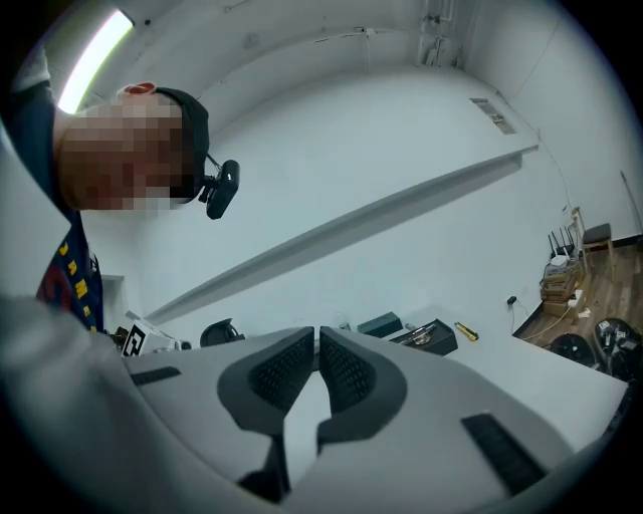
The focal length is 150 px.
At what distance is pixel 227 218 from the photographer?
1028mm

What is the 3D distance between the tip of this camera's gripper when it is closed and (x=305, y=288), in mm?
921

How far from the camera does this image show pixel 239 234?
986mm

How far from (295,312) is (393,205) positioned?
0.990m

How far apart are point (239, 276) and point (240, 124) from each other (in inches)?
59.75

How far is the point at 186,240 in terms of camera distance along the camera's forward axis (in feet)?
3.641

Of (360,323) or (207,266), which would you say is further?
(207,266)

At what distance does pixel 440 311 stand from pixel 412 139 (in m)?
1.159

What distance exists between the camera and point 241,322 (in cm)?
107.0

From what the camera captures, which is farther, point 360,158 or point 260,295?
point 260,295

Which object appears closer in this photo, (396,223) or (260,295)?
(396,223)

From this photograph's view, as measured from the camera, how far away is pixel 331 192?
890 millimetres

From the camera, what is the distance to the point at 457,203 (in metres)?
0.861

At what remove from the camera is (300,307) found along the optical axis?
0.996 m

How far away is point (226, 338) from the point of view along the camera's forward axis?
0.778m

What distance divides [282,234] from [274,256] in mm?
220

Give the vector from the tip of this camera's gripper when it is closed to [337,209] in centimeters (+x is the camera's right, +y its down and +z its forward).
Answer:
(10.1, -31.5, 76.2)

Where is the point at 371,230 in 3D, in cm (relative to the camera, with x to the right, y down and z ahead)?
(33.0, -15.4, 96.5)

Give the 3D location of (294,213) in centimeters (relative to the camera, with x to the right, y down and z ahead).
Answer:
(-16.3, -25.2, 91.9)

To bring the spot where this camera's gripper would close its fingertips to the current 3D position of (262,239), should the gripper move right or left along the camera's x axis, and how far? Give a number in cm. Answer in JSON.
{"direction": "left", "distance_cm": 37.0}

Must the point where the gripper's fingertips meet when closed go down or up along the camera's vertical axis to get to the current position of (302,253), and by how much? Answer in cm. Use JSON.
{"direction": "up", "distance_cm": 5.4}

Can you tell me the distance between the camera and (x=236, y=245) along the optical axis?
3.214 ft

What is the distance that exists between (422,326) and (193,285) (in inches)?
61.95

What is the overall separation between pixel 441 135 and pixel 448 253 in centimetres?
90.6

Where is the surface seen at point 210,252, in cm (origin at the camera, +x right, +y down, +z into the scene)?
(-85.8, -0.9, 102.7)
